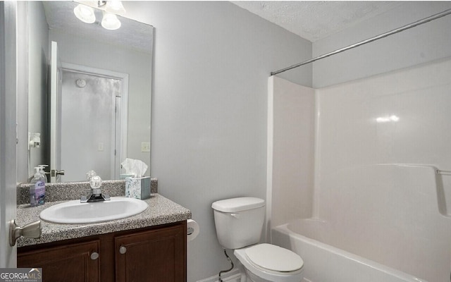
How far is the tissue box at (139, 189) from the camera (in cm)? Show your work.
Opposite edges: (125, 188), (151, 188)
Actual size ≈ 16.3 cm
Size in the image = 151 - 125 = 26 px
Focal length ≈ 230 px
Depth = focal length · actual size / size in the image = 230 · 16.3 / 26 = 144.2 cm
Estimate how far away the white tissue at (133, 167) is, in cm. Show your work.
Opposite edges: (121, 163), (146, 171)
Actual size ≈ 17.6 cm
Size in the image = √((146 - 121)² + (171 - 163)²) = 26 px
Depth = focal length · actual size / size in the image = 230 · 17.6 / 26 = 155.7 cm
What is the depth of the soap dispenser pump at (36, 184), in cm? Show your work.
Opposite edges: (38, 166), (36, 206)
Actual size ≈ 21.0 cm
Size in the image = √((38 - 36)² + (206 - 166)²) = 40 px
Depth = focal length · actual size / size in the image = 230 · 21.0 / 40 = 120.8 cm
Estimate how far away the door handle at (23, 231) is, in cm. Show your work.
Opposite edges: (8, 233), (41, 233)
Actual size ≈ 8.4 cm
Size in the image = 41 - 8 = 33 px
Depth = focal length · actual size / size in the image = 230 · 8.4 / 33 = 58.5 cm
